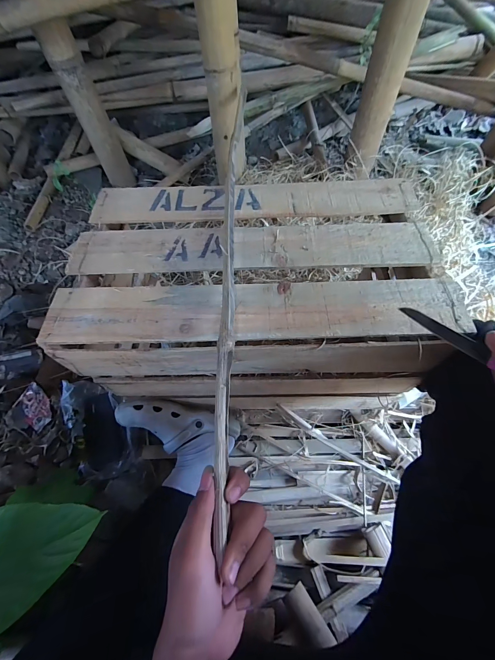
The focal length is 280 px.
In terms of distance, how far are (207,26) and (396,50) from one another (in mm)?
470

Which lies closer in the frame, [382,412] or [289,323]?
[289,323]

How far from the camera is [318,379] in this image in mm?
479

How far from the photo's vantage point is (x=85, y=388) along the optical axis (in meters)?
0.70

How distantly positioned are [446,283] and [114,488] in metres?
0.76

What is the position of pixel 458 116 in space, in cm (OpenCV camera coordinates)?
(99.9, -100.7, 130.9)

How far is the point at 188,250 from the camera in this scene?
1.481ft

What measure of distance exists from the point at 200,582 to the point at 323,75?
4.522 ft

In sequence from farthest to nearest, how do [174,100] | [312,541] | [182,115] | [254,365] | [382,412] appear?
[182,115]
[174,100]
[382,412]
[312,541]
[254,365]

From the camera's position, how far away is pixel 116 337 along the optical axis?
38.2 cm

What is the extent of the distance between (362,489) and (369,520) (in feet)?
0.19

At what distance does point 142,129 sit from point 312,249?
1.30 metres

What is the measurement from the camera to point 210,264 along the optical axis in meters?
0.43

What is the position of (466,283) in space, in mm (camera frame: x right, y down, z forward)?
(615, -129, 778)

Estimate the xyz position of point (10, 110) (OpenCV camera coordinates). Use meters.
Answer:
(-0.870, -0.804, 1.015)

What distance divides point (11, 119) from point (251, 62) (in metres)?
0.97

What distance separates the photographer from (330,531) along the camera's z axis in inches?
22.76

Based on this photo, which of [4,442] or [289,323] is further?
[4,442]

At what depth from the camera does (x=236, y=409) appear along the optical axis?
690mm

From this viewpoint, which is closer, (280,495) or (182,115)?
(280,495)

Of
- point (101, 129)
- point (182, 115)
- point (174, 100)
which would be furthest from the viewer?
point (182, 115)

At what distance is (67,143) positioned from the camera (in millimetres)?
1113

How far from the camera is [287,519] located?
1.957 ft
